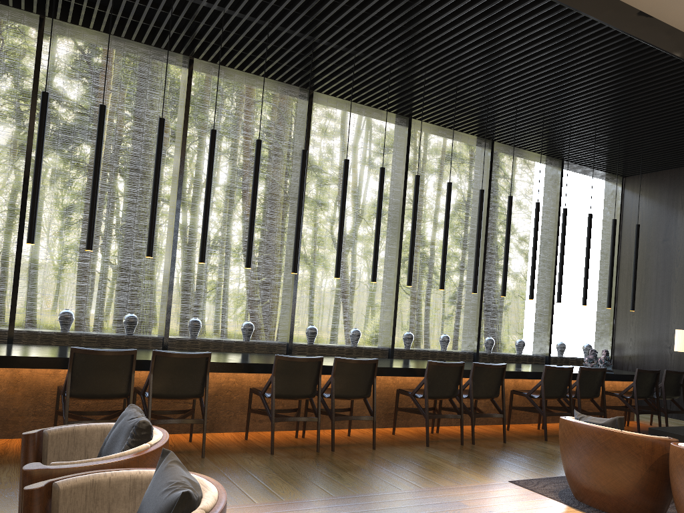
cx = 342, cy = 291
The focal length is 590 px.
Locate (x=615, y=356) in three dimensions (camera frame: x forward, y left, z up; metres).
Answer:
(10.07, -4.66, -1.10)

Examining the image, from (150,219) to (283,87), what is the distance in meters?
2.86

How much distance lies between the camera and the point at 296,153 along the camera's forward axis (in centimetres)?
753

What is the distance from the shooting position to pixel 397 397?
6.14m

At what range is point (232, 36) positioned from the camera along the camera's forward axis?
21.4ft

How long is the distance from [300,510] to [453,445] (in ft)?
8.70

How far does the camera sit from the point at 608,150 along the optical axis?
8823 millimetres

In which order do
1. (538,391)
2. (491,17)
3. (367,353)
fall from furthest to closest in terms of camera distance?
(367,353) → (538,391) → (491,17)

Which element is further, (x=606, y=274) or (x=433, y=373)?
(x=606, y=274)

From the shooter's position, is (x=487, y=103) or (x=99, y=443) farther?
(x=487, y=103)

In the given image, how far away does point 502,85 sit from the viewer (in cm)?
676

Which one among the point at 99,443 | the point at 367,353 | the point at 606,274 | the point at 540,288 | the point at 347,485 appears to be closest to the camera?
the point at 99,443

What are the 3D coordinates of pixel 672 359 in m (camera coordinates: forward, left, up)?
(9.20, -5.14, -1.05)

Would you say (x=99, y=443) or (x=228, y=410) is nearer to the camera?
(x=99, y=443)

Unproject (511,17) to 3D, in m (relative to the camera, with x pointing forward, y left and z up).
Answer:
(5.24, -1.50, 2.42)

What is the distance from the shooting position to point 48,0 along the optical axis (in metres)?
5.57

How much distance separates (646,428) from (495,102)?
4.75 metres

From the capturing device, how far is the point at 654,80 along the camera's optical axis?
6246 mm

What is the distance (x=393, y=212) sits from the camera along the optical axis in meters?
8.02

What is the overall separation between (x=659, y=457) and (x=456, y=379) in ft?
7.64

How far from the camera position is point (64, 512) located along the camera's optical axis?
6.75ft

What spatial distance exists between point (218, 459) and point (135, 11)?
15.2 feet

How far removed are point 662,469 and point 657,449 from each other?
5.6 inches
